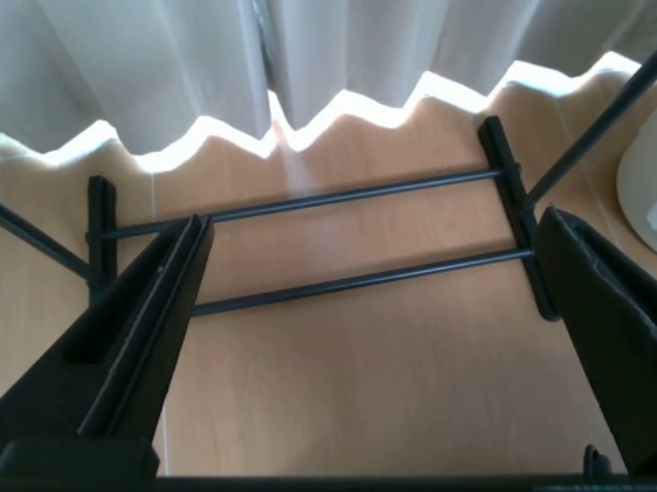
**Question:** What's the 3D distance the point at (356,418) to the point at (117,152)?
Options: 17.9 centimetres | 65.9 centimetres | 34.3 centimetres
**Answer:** 65.9 centimetres

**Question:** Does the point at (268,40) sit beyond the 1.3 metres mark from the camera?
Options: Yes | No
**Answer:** No

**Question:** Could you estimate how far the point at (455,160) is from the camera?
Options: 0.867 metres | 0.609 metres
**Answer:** 0.867 metres

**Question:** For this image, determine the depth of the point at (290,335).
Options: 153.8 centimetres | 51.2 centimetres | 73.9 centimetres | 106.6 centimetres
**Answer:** 73.9 centimetres

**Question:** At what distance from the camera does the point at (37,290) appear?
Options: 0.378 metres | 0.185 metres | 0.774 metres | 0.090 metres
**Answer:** 0.774 metres

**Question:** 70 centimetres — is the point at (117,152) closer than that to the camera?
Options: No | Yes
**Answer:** No

